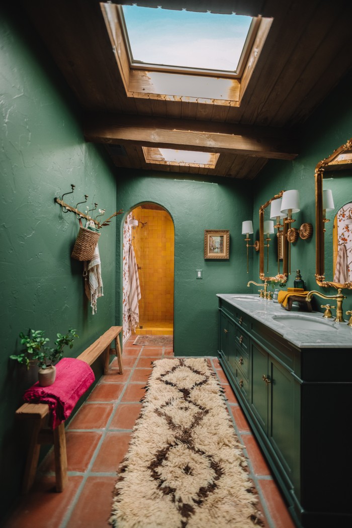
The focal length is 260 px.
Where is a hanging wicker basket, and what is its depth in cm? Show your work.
Location: (85, 244)
Opposite edges: (80, 260), (89, 229)
Apparent size = sqrt((89 - 80)^2 + (260 - 229)^2) = 32 px
Actual size: about 25.7 cm
Depth = focal length * actual size / apparent size = 260 * 25.7 / 32 = 208.8 cm
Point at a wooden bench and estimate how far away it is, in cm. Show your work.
Location: (59, 432)
Opposite edges: (22, 491), (114, 326)
Apparent size = sqrt((114 - 22)^2 + (491 - 326)^2) = 189 px
Actual size: about 114.7 cm
Depth = focal length * actual size / apparent size = 260 * 114.7 / 189 = 157.8 cm
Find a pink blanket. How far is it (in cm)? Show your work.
Location: (63, 389)
Opposite edges: (49, 425), (87, 363)
Apparent size = sqrt((87 - 49)^2 + (425 - 363)^2) = 73 px
Actual size: about 44.2 cm
Depth = focal length * actual size / apparent size = 260 * 44.2 / 73 = 157.4 cm
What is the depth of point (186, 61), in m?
2.035
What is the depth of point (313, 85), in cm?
198.3
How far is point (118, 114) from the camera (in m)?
2.383
